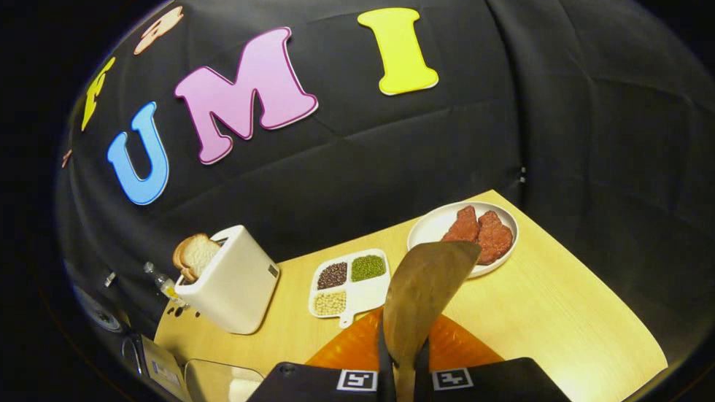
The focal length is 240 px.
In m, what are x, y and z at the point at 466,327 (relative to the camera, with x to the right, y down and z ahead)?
(0.136, 0.194, 0.244)

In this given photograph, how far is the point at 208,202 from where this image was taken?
1.884ft

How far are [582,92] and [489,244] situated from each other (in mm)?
580

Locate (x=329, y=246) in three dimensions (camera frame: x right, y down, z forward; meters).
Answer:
(-0.088, 0.154, 0.697)

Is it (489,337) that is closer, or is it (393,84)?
(489,337)

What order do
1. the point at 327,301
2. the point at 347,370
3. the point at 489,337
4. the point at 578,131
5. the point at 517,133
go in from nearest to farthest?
the point at 347,370, the point at 489,337, the point at 327,301, the point at 578,131, the point at 517,133

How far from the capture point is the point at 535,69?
441mm

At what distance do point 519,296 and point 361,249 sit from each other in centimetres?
33.0

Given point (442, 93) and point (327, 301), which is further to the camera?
point (442, 93)

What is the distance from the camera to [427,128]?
596 mm

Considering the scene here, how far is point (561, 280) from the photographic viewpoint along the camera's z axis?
22.4cm

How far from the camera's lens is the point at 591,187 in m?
0.444

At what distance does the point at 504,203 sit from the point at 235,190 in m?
0.664

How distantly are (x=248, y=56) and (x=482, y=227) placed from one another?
2.290 ft

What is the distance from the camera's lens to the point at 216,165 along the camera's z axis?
0.539 m

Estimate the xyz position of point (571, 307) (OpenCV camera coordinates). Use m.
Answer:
(0.274, 0.165, 0.179)

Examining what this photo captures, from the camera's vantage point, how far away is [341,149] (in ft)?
1.922

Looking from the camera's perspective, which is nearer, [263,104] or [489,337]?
[489,337]

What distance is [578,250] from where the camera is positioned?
558 mm

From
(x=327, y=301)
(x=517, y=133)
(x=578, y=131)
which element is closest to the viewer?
(x=327, y=301)

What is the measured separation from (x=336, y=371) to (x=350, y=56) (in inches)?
25.04

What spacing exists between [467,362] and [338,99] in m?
0.594

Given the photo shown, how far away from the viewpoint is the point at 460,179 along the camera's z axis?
0.683 metres
